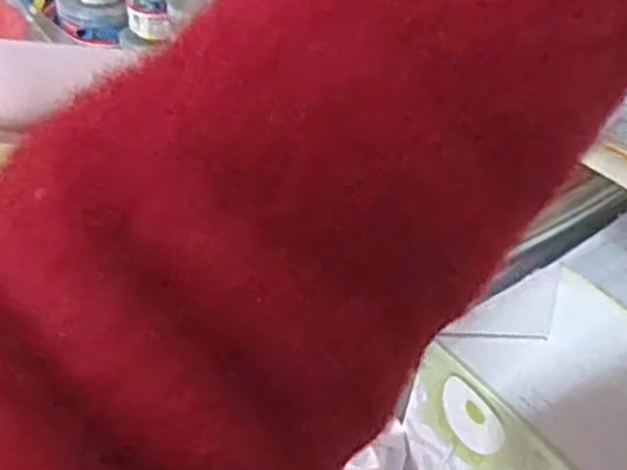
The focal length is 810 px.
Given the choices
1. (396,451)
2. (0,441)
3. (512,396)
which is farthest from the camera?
(396,451)

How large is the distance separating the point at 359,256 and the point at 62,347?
0.194ft

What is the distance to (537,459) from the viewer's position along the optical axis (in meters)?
0.374

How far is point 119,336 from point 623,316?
13.91 inches

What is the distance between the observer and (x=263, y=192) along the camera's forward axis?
0.147m

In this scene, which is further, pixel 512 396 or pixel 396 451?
pixel 396 451

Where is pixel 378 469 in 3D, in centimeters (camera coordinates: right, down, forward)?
(3.5, 13.0, 43.9)

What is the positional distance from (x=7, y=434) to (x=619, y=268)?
45.0 cm

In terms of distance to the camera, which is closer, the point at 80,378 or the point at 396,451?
the point at 80,378

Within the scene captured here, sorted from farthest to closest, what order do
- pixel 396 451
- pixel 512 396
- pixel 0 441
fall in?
pixel 396 451, pixel 512 396, pixel 0 441

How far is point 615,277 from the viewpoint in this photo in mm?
505

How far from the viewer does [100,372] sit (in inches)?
5.31

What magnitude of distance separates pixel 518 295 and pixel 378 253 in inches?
11.32

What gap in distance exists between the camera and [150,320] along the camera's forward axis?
14.0 cm

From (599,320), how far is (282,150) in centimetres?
32.4

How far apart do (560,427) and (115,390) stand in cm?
28.8

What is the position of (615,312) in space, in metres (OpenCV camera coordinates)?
(0.157, 0.042, 0.433)

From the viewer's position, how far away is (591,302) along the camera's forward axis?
436mm

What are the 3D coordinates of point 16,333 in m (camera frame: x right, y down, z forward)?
(-0.052, 0.017, 0.137)

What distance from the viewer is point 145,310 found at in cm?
14.0

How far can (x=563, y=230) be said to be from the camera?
1.840 ft

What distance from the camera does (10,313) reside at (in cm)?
13.8
